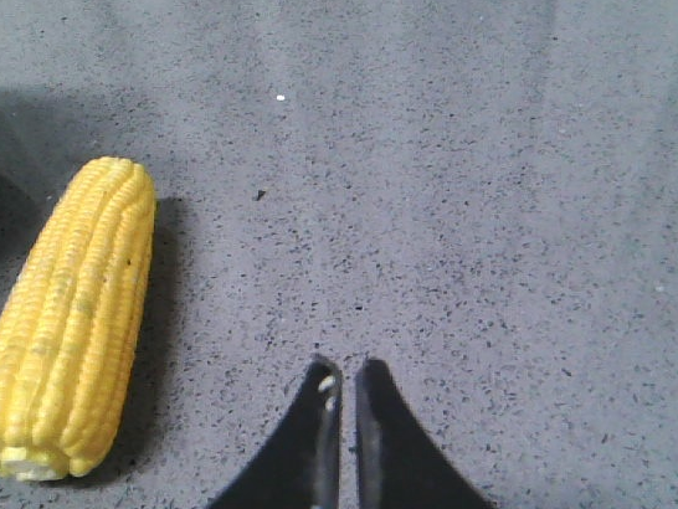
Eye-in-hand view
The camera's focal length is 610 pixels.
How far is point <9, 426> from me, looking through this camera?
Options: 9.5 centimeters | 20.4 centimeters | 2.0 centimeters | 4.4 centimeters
20.4 centimeters
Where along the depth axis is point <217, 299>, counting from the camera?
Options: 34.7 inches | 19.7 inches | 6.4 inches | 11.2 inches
11.2 inches
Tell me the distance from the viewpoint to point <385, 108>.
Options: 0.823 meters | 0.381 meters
0.381 meters
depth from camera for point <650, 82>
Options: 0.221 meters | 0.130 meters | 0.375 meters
0.375 meters
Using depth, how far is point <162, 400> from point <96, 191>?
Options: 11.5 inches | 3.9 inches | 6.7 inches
3.9 inches
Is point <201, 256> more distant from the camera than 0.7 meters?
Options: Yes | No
No
